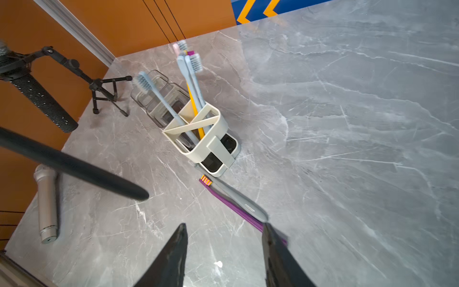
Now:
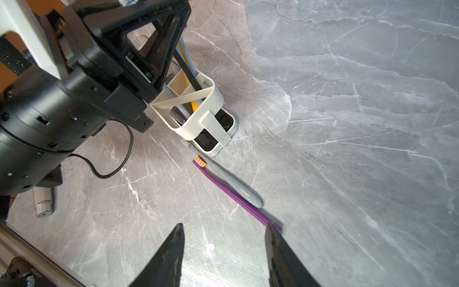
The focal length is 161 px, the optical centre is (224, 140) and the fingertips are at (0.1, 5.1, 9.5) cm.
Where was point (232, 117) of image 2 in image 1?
[235, 140]
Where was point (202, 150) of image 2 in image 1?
[208, 171]
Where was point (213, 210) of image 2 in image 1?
[220, 227]
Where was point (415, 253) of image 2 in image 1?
[412, 258]
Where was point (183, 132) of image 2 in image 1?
[192, 157]
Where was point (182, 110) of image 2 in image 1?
[190, 135]
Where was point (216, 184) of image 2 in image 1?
[222, 202]
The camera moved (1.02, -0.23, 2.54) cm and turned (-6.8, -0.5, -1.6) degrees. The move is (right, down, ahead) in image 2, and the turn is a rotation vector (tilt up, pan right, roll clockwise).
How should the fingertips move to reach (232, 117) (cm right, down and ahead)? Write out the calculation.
Match in image 1: (235, 140)
Lens distortion: small
With the camera's turn undone = (235, 140) rotated by (6.8, 0.5, 1.6) degrees = (237, 121)
Disparity in x = 237 - 232 = 5 px, too small to triangulate
Estimated depth: about 29.0 cm
Right of the camera: about 1.5 cm
Down from the camera: about -3.8 cm
Offset = (right, down, depth) - fingertips = (1.5, -3.8, 29.0) - (0.1, 5.1, 9.5) = (1.4, -8.9, 19.5) cm
Between the fingers? no
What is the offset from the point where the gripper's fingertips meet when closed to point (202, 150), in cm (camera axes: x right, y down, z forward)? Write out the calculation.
Match in image 1: (208, 171)
Lens distortion: small
With the camera's turn undone = (208, 171) rotated by (6.8, 0.5, 1.6) degrees = (209, 151)
Disparity in x = 209 - 202 = 7 px, too small to triangulate
Estimated depth: about 29.1 cm
Right of the camera = (x - centre x) * depth / focal length = (202 - 224) * 29.1 / 161 = -4.0 cm
Down from the camera = (y - centre y) * depth / focal length = (150 - 140) * 29.1 / 161 = 1.8 cm
Offset = (right, down, depth) - fingertips = (-4.0, 1.8, 29.1) - (0.1, 5.1, 9.5) = (-4.1, -3.3, 19.6) cm
Between the fingers? no
